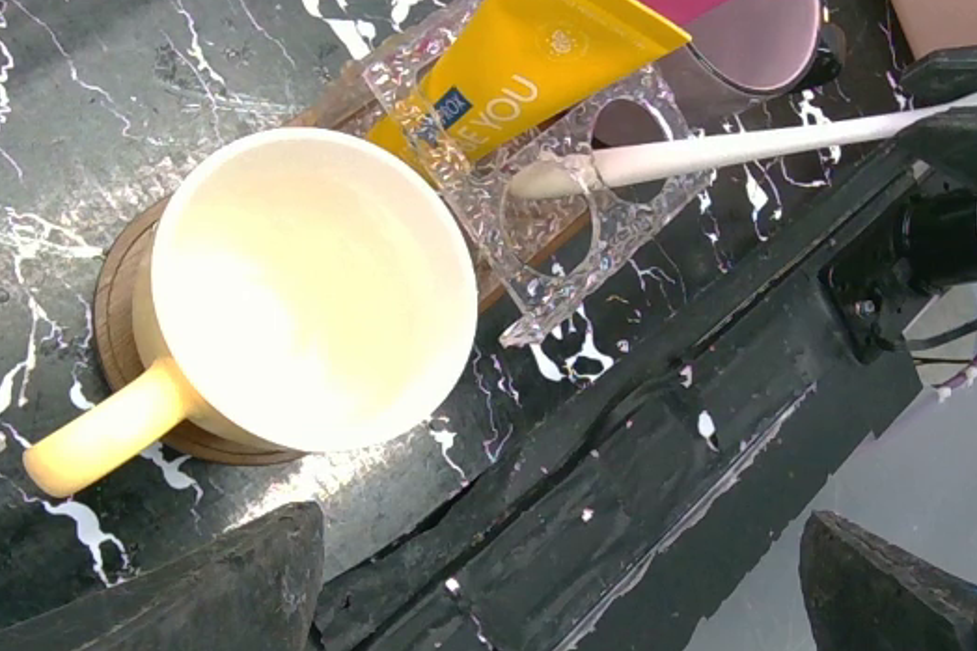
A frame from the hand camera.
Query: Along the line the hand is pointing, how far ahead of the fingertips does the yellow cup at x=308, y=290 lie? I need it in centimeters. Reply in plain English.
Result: Measured along the approach axis, the fingertips are short of the yellow cup at x=308, y=290 by 8.1 cm.
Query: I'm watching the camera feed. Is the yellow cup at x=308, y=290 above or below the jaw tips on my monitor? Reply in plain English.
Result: The yellow cup at x=308, y=290 appears above the jaw tips in the photo.
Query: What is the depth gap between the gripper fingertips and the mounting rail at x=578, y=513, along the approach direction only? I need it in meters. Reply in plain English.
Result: The fingertips would draw level with the mounting rail at x=578, y=513 after a forward move of 0.140 m.
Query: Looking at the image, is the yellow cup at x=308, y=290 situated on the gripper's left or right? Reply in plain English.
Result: With the gripper as reference, the yellow cup at x=308, y=290 sits to the left.
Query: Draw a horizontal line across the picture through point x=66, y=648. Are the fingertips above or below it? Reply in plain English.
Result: The fingertips appear above point x=66, y=648 in the picture.
